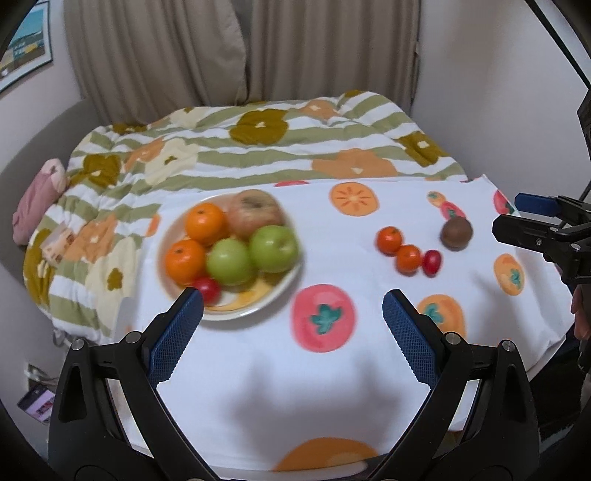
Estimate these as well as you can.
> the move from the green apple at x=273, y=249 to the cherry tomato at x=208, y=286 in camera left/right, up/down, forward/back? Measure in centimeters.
left: 7.7 centimeters / down: 4.5 centimeters / forward: 0.8 centimeters
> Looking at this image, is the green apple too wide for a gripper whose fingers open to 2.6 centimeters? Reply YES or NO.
YES
